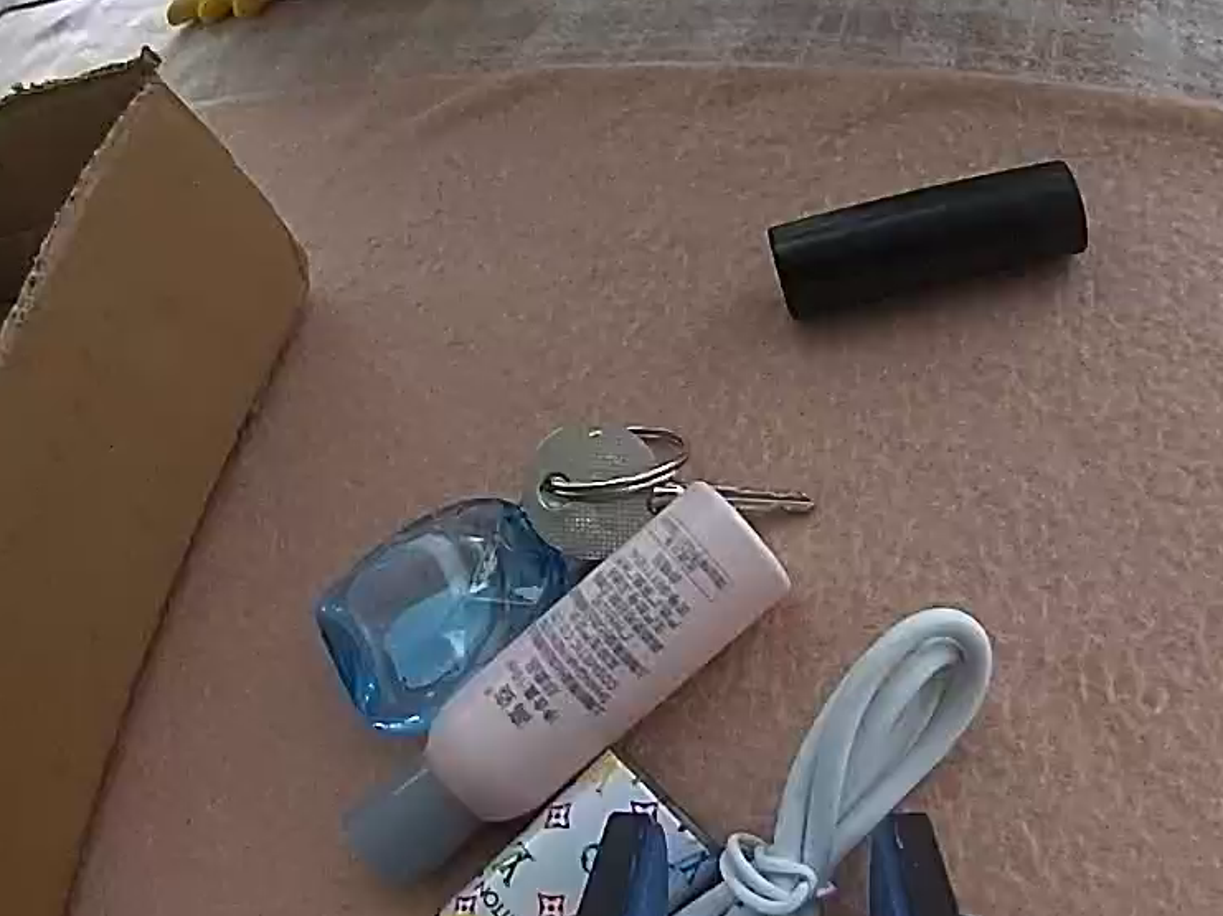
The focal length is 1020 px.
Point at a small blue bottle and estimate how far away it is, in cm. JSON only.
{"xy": [462, 578], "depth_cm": 14.6}
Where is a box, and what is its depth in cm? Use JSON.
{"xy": [4, 385], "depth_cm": 12.2}
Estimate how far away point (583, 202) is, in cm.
19.3
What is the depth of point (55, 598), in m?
0.141
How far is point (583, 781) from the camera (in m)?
0.134
